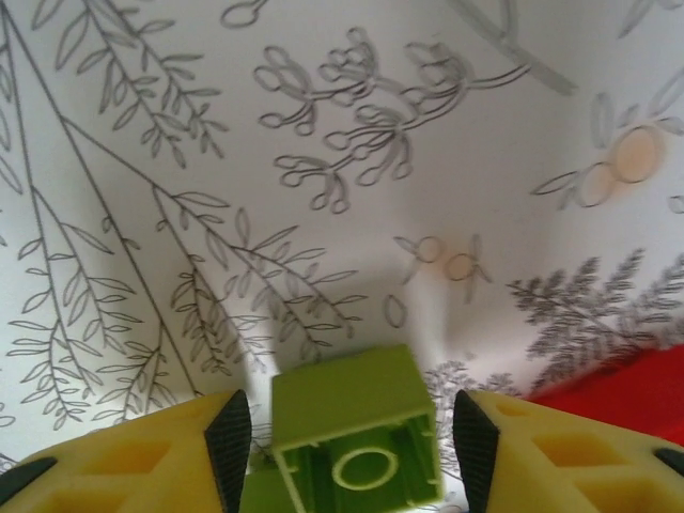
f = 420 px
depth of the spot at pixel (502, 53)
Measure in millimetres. Close to 73 millimetres.
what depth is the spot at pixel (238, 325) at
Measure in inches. 3.5 inches from the camera.
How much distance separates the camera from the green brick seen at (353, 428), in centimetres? The depth is 7.8 centimetres.
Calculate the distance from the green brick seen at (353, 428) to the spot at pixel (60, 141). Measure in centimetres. It comes to 7.1 centimetres.
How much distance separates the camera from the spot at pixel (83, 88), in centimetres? Maybe 6.5 centimetres.
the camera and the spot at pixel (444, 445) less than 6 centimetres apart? Nope
